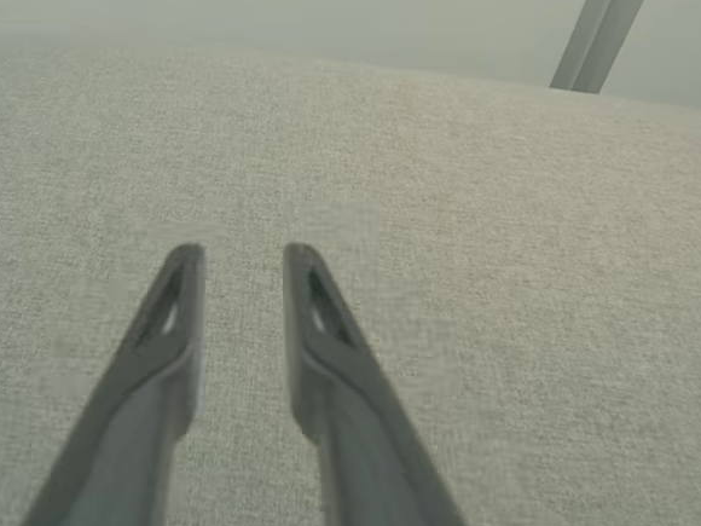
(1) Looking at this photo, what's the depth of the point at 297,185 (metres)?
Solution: Roughly 0.30 m
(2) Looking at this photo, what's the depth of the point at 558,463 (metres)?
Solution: Roughly 0.22 m
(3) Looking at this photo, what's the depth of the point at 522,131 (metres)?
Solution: Roughly 0.40 m
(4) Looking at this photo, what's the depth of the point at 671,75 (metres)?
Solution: Roughly 0.83 m
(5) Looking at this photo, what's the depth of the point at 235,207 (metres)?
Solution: Roughly 0.28 m
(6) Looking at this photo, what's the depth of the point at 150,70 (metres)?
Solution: Roughly 0.38 m
